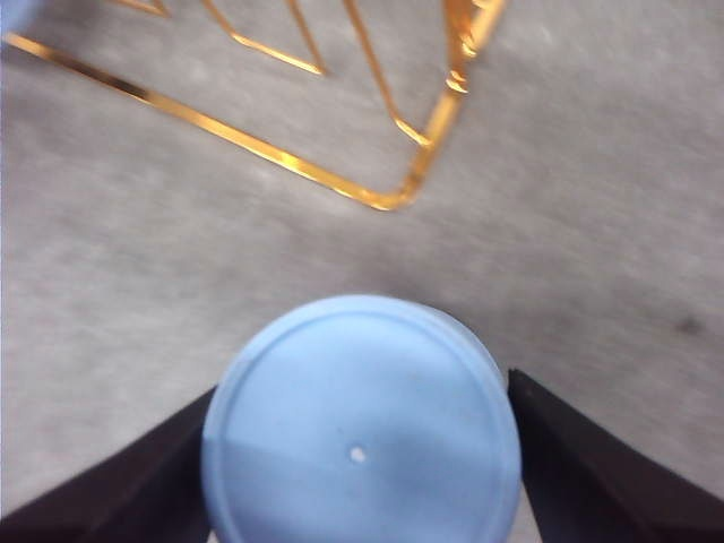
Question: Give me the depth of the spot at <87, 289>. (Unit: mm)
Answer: Looks like 223 mm.

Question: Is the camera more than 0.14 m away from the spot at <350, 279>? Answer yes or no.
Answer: Yes.

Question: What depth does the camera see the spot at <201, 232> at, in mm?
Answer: Maybe 220 mm.

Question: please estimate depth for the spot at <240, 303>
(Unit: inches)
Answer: I'd say 8.3 in.

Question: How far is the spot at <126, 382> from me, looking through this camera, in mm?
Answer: Estimated at 213 mm.

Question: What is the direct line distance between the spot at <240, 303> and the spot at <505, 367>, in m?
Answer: It's about 0.108 m.

